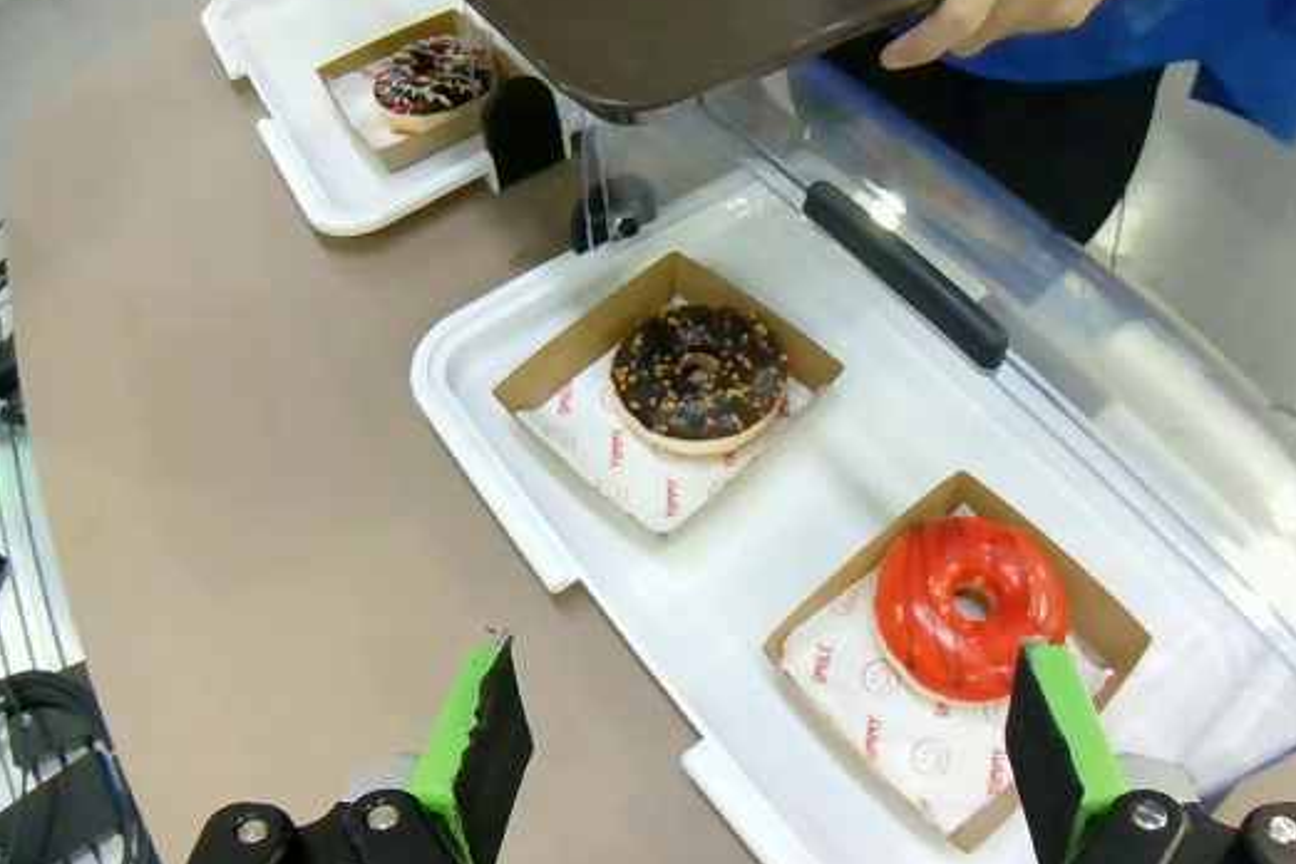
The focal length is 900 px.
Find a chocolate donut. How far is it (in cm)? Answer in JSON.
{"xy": [701, 373], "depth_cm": 47.7}
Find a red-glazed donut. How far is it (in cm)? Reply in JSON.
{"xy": [959, 656], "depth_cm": 38.6}
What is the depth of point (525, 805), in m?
0.377
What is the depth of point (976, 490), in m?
0.439
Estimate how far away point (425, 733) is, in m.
0.393
